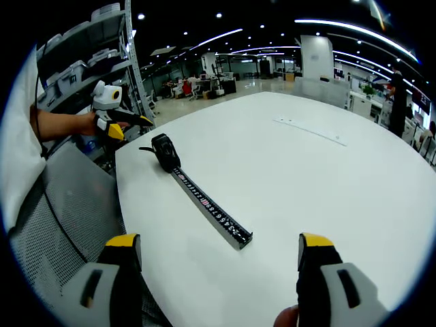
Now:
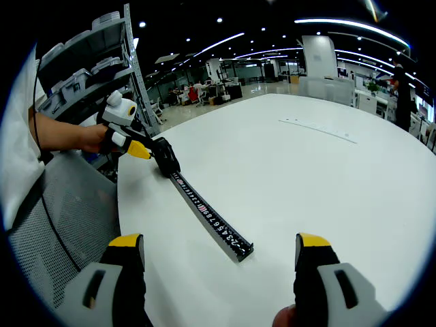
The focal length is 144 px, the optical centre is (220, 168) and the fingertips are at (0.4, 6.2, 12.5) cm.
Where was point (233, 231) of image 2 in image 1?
[234, 222]
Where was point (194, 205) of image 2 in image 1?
[197, 199]
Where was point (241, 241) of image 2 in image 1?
[241, 231]
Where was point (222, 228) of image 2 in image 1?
[224, 220]
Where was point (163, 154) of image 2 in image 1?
[166, 151]
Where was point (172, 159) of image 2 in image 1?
[173, 155]
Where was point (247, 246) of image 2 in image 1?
[247, 235]
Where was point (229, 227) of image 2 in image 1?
[230, 218]
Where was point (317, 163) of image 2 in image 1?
[309, 164]
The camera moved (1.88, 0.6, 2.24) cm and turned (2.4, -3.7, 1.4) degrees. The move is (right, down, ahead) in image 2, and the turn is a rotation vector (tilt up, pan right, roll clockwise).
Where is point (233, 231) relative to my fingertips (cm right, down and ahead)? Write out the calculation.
Match in image 1: (234, 222)
Lens distortion: small
Corrected for the turn = (234, 222) rotated by (-2.4, 3.7, -1.4) degrees = (245, 229)
Shift in x = 245 − 233 = 12 px
Pixels from centre = 245 − 220 = 25 px
Depth = (focal length × move right − pixels from centre × move ahead) / shift = (144 × 1.88 − 25 × 2.24) / 12 = (270.72 − 56) / 12 = 214.72 / 12 = 17.9 cm
Right of the camera ≈ 1.7 cm
Down from the camera ≈ 8.4 cm
Offset = (right, down, depth) − fingertips = (1.7, 8.4, 17.9) − (0.4, 6.2, 12.5) = (1.3, 2.2, 5.4) cm
Would closing now pinch that exact spot? no
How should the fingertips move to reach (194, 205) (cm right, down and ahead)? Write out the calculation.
Match in image 1: (197, 199)
Lens distortion: small
Corrected for the turn = (197, 199) rotated by (-2.4, 3.7, -1.4) degrees = (207, 206)
Shift in x = 207 − 194 = 13 px
Pixels from centre = 207 − 220 = -13 px
Depth = (focal length × move right − pixels from centre × move ahead) / shift = (144 × 1.88 − (-13) × 2.24) / 13 = (270.72 − (-29.12)) / 13 = 299.84 / 13 = 23.1 cm
Right of the camera ≈ -4.3 cm
Down from the camera ≈ 6.1 cm
Offset = (right, down, depth) − fingertips = (-4.3, 6.1, 23.1) − (0.4, 6.2, 12.5) = (-4.7, -0.1, 10.6) cm
Would closing now pinch that exact spot? no
